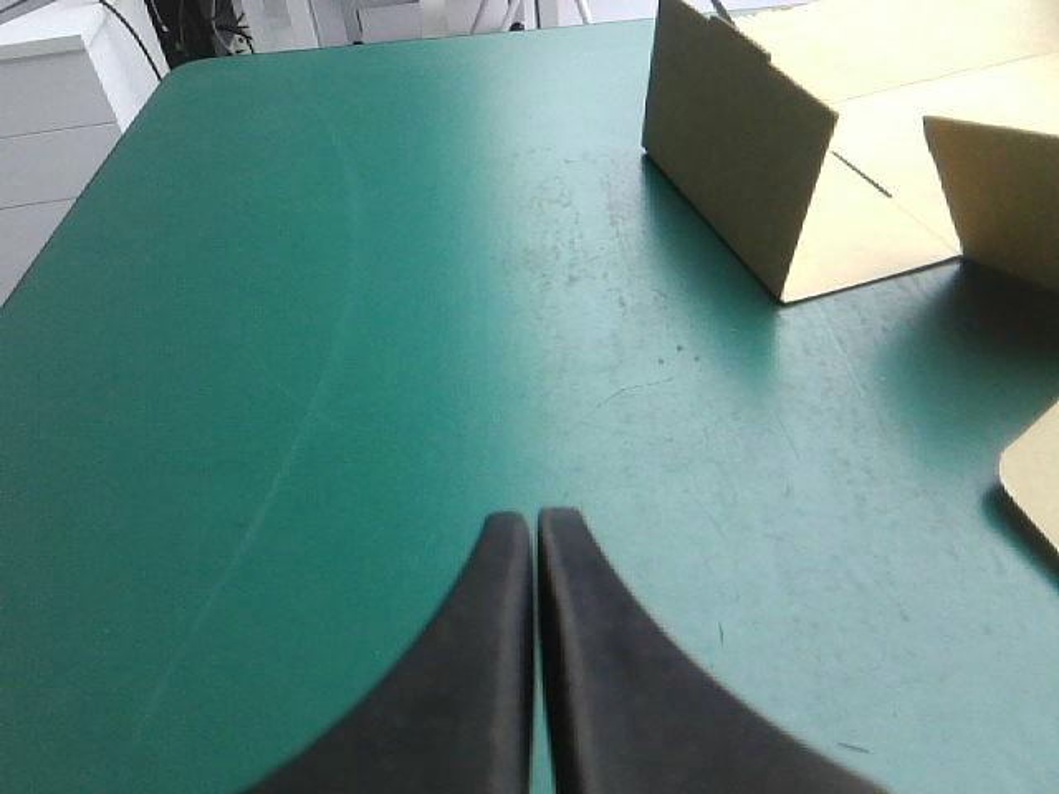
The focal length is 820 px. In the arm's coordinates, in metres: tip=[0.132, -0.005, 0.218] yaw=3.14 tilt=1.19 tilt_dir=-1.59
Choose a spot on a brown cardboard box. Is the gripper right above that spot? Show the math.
Brown cardboard box: pixel (745, 166)
Going straight down, the gripper lands: below the image
Offset right in the image ≈ 0.119 m
Offset up in the image ≈ 0.304 m
Image right, in the arm's axes = (cos(yaw), sin(yaw)) = (cos(3.14), sin(3.14)) = (-1.000, 0.002)
Image up, in the arm's axes = (-sin(yaw), cos(yaw)) = (-0.002, -1.000)
Move = offset right · image right + offset up · image up = 0.119 · (-1.000, 0.002) + 0.304 · (-0.002, -1.000) = (-0.120, -0.304) m
New position = tip + move = (0.132, -0.005) + (-0.120, -0.304) = (0.012, -0.309) m
Distance to move = √((-0.120)² + (-0.304)²) = 0.327 m
Lined up (within 0.02 m)? 0.327 ≥ 0.02, so no
